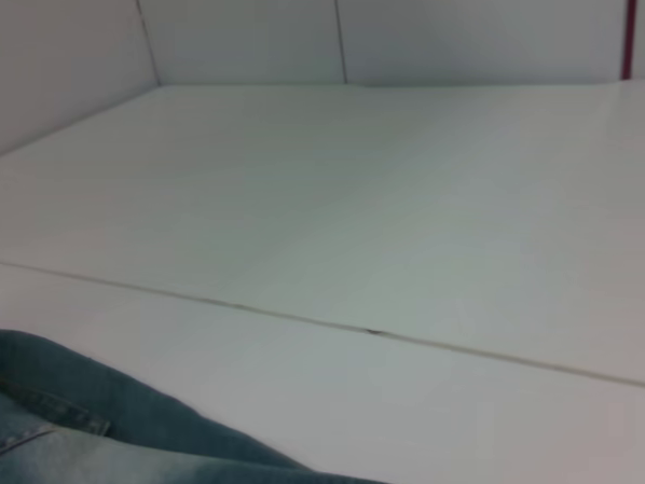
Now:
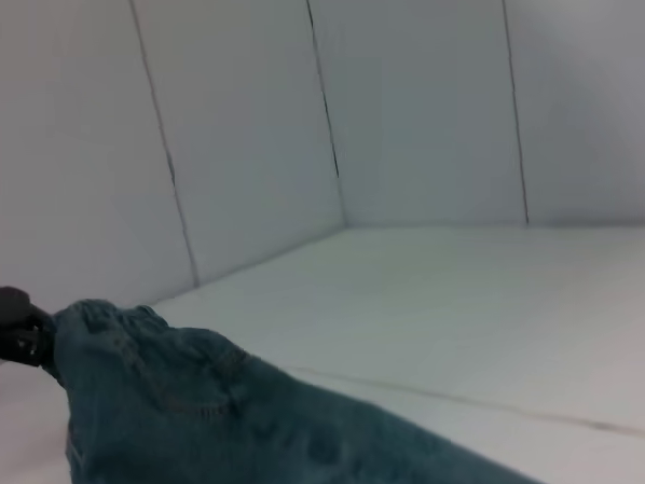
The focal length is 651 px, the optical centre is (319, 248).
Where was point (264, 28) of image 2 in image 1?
out of view
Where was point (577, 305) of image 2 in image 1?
[378, 186]
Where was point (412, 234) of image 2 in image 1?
[229, 96]
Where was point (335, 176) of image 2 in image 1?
[140, 26]
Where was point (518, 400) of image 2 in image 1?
[301, 306]
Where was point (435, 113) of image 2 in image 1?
out of view
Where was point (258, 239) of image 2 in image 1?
[49, 106]
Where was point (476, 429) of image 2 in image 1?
[254, 345]
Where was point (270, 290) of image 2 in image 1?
[62, 170]
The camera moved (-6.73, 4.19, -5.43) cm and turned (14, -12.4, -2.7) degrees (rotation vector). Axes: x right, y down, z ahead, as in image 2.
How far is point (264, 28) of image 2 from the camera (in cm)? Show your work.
In image 1: out of view, so can't triangulate
Depth ≈ 109.8 cm
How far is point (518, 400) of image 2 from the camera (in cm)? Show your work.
In image 1: (301, 306)
Lens distortion: small
With the camera's turn undone = (301, 306) rotated by (-14, 12.4, 2.7) degrees = (440, 479)
Shift in y = 479 - 400 = 79 px
Pixels from centre = 479 - 248 = 231 px
Depth = (focal length * move down - pixels from centre * move ahead) / shift = (651 * 4.19 - 231 * (-5.43)) / 79 = (2727.69 - (-1254.33)) / 79 = 3982.02 / 79 = 50.4 cm
